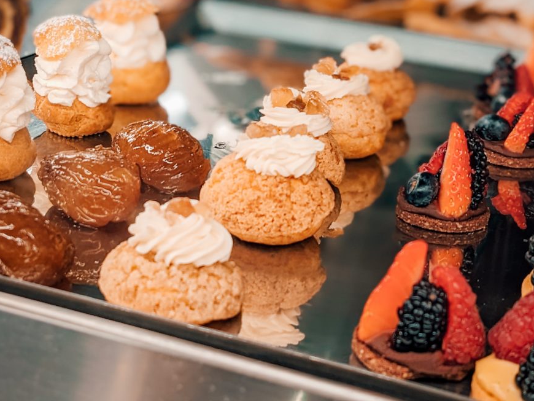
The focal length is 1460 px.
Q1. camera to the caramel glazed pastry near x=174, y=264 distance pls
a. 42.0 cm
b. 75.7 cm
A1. a.

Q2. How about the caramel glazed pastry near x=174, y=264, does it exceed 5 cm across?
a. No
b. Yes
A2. a.

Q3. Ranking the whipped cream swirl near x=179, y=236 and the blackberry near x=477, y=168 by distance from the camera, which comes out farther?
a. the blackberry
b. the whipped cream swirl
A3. a.

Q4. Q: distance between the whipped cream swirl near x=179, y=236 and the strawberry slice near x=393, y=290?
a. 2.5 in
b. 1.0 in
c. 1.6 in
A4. a.

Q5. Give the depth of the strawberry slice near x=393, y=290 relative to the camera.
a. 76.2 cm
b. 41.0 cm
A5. b.

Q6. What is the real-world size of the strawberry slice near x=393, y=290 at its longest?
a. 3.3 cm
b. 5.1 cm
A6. a.

